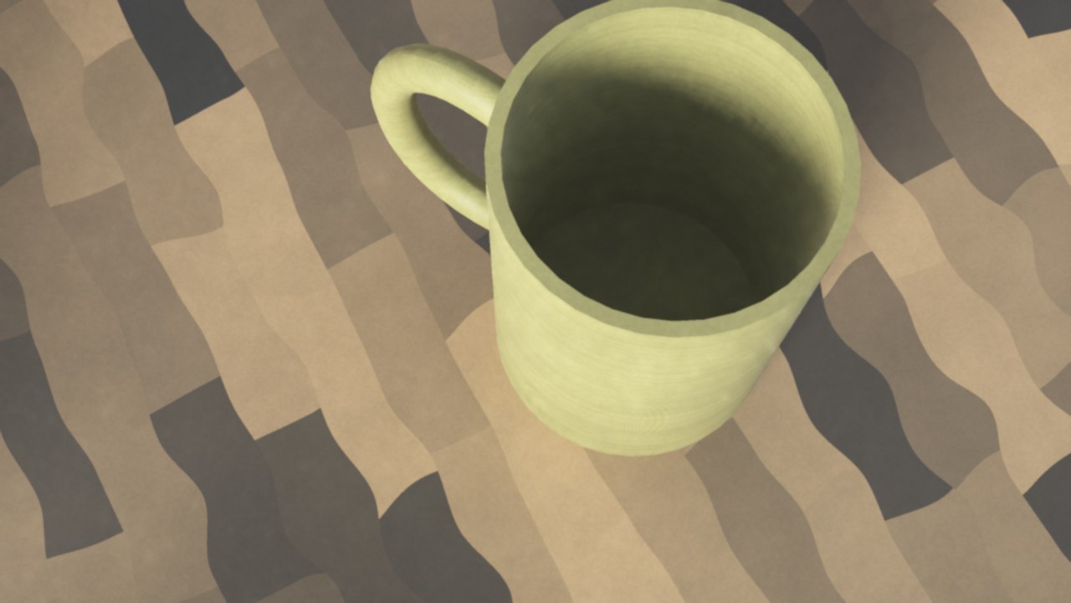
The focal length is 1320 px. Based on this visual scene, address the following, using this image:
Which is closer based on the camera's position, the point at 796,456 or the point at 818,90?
the point at 818,90

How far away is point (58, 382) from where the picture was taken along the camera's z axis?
12.97 inches

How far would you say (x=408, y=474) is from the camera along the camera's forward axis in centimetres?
32.3

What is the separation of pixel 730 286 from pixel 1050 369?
3.28 inches

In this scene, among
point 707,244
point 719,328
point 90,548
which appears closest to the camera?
point 719,328

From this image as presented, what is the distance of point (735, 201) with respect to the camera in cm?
31.5

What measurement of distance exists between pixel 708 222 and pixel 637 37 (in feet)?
0.28

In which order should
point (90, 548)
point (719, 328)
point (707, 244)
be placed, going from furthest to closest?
point (707, 244)
point (90, 548)
point (719, 328)

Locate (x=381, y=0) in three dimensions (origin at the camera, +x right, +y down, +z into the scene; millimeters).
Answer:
(-43, -83, 365)

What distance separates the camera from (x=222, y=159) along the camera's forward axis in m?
0.35

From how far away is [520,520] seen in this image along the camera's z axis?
0.32 metres

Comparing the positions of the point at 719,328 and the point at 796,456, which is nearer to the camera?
the point at 719,328

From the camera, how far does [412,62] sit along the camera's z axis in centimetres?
26.5

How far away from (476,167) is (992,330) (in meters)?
0.14

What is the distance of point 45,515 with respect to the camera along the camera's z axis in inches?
12.55

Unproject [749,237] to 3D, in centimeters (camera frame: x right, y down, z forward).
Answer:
(5.2, -1.6, 32.1)

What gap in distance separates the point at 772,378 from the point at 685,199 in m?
0.05

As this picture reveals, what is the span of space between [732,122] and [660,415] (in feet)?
0.21

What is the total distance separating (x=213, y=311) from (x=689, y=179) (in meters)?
0.12

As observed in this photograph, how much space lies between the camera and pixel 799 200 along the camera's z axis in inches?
10.92

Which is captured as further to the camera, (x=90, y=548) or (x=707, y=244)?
(x=707, y=244)

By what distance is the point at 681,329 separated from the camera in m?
0.23

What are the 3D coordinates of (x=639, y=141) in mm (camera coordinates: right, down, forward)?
(24, -37, 308)
